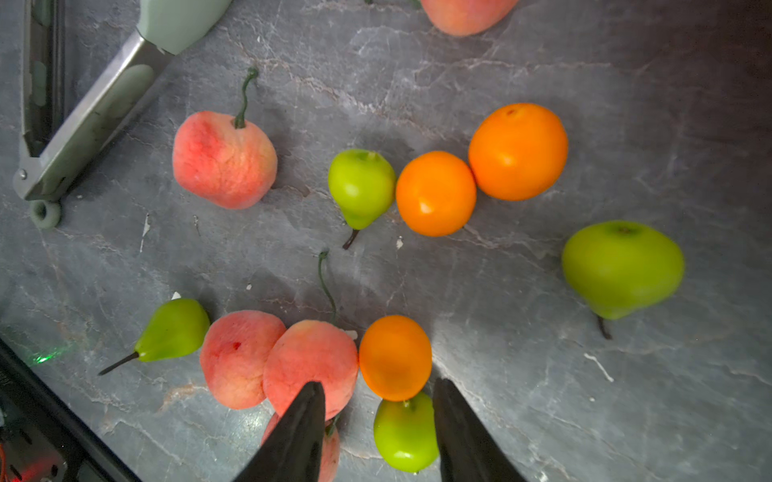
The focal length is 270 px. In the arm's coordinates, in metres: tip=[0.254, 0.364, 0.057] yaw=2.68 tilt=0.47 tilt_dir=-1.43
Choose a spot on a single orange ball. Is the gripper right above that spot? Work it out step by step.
Single orange ball: at (394, 356)
Going straight down, the gripper lands at: (387, 365)
Offset right in the picture ≈ 0.003 m
Offset up in the picture ≈ 0.004 m
Picture right, in the arm's axes = (cos(yaw), sin(yaw)) = (cos(2.68), sin(2.68)) = (-0.895, 0.445)
Picture up, in the arm's axes = (-sin(yaw), cos(yaw)) = (-0.445, -0.895)
Move = offset right × picture right + offset up × picture up = 0.003 × (-0.895, 0.445) + 0.004 × (-0.445, -0.895) = (-0.004, -0.002) m
Target = tip + move = (0.254, 0.364) + (-0.004, -0.002) = (0.250, 0.362) m
Distance to move = √((-0.004)² + (-0.002)²) = 0.004 m
Lined up (within 0.02 m)? 0.004 < 0.02, so yes
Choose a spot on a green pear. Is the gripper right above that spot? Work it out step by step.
Green pear: at (405, 432)
Going straight down, the gripper lands at: (387, 365)
Offset right in the picture ≈ 0.007 m
Offset up in the picture ≈ -0.028 m
Picture right, in the arm's axes = (cos(yaw), sin(yaw)) = (cos(2.68), sin(2.68)) = (-0.895, 0.445)
Picture up, in the arm's axes = (-sin(yaw), cos(yaw)) = (-0.445, -0.895)
Move = offset right × picture right + offset up × picture up = 0.007 × (-0.895, 0.445) + (-0.028) × (-0.445, -0.895) = (0.006, 0.028) m
Target = tip + move = (0.254, 0.364) + (0.006, 0.028) = (0.260, 0.392) m
Distance to move = √(0.006² + 0.028²) = 0.029 m
Lined up (within 0.02 m)? 0.029 ≥ 0.02, so no
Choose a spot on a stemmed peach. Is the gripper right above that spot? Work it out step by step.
Stemmed peach: at (225, 160)
Going straight down, the gripper lands at: (387, 365)
Offset right in the picture ≈ -0.067 m
Offset up in the picture ≈ 0.081 m
Picture right, in the arm's axes = (cos(yaw), sin(yaw)) = (cos(2.68), sin(2.68)) = (-0.895, 0.445)
Picture up, in the arm's axes = (-sin(yaw), cos(yaw)) = (-0.445, -0.895)
Move = offset right × picture right + offset up × picture up = -0.067 × (-0.895, 0.445) + 0.081 × (-0.445, -0.895) = (0.024, -0.102) m
Target = tip + move = (0.254, 0.364) + (0.024, -0.102) = (0.278, 0.262) m
Distance to move = √(0.024² + (-0.102)²) = 0.105 m
Lined up (within 0.02 m)? 0.105 ≥ 0.02, so no
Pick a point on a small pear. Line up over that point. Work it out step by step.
Small pear: at (173, 329)
Going straight down, the gripper lands at: (387, 365)
Offset right in the picture ≈ -0.118 m
Offset up in the picture ≈ 0.002 m
Picture right, in the arm's axes = (cos(yaw), sin(yaw)) = (cos(2.68), sin(2.68)) = (-0.895, 0.445)
Picture up, in the arm's axes = (-sin(yaw), cos(yaw)) = (-0.445, -0.895)
Move = offset right × picture right + offset up × picture up = -0.118 × (-0.895, 0.445) + 0.002 × (-0.445, -0.895) = (0.105, -0.054) m
Target = tip + move = (0.254, 0.364) + (0.105, -0.054) = (0.359, 0.310) m
Distance to move = √(0.105² + (-0.054)²) = 0.118 m
Lined up to begin with (within 0.02 m)? 0.118 ≥ 0.02, so no
